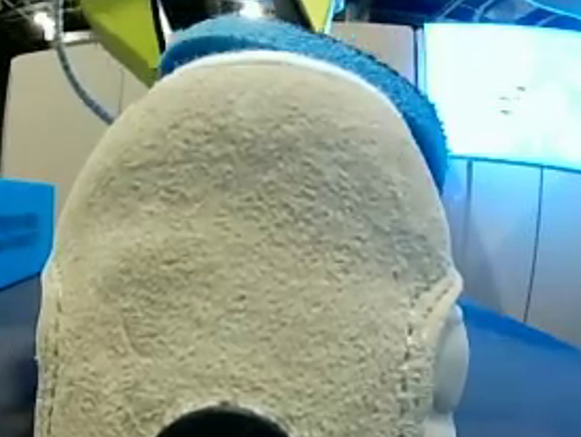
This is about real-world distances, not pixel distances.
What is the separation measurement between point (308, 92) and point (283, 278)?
29 mm

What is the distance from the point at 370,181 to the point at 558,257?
8.784ft

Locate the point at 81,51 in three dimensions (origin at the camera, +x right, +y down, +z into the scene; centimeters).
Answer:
(-120.5, -106.9, 238.5)

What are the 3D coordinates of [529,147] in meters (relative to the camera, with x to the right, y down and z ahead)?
(1.021, -0.351, 1.732)

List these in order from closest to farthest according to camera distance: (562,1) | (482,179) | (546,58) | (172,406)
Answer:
(172,406) → (562,1) → (546,58) → (482,179)

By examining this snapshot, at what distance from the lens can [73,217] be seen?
67mm

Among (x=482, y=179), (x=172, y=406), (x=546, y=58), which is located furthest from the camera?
(x=482, y=179)

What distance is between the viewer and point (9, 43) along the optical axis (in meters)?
5.01

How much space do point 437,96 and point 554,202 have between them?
96.7cm

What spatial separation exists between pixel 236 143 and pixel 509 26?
2.16 m

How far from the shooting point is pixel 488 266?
7.461ft

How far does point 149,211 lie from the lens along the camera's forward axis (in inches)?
2.46

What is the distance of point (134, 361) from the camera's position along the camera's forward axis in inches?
2.21

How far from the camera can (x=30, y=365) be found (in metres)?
0.24

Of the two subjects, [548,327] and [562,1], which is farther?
[548,327]

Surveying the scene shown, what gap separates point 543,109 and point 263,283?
2041mm

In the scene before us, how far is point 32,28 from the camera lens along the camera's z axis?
4992 mm

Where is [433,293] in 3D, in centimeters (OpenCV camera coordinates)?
(2.2, 1.1, 6.5)

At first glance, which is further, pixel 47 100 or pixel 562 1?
pixel 47 100

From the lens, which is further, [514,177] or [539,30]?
[514,177]

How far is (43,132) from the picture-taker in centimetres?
236.5

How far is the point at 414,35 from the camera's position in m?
2.09

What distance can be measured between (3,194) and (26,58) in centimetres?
250.2
